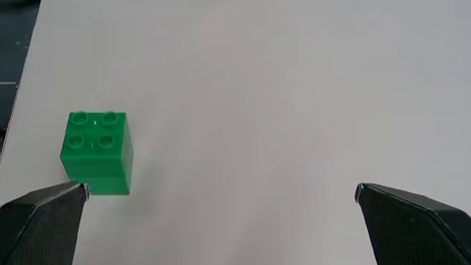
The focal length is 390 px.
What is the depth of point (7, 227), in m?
0.067
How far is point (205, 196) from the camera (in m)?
0.217
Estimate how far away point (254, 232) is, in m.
0.204
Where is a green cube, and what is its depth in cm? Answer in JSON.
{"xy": [97, 149], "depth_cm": 19.2}
